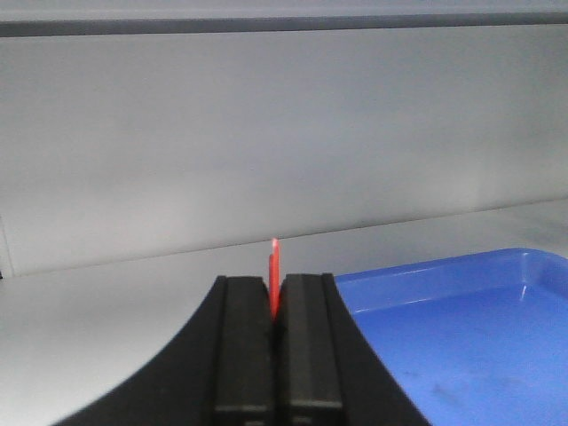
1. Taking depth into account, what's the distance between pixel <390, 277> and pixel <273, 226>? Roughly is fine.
21 cm
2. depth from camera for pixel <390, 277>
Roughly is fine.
41 cm
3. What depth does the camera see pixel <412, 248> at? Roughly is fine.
54 cm
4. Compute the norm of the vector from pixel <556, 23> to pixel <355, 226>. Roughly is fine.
41 cm
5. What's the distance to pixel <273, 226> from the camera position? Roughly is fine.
58 cm
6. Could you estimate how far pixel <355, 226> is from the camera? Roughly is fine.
61 cm
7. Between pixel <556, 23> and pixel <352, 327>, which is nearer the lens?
pixel <352, 327>
